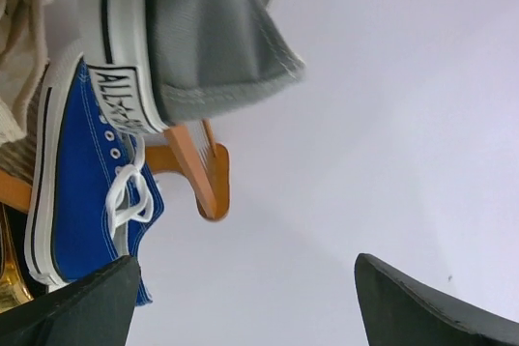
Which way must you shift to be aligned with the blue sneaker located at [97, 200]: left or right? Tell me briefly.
Left, judging by the image.
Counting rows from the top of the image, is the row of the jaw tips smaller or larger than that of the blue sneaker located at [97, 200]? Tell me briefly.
The row number is larger for the jaw tips.
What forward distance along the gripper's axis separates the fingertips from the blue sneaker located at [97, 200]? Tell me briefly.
Still 14 cm.
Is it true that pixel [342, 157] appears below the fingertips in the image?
No.
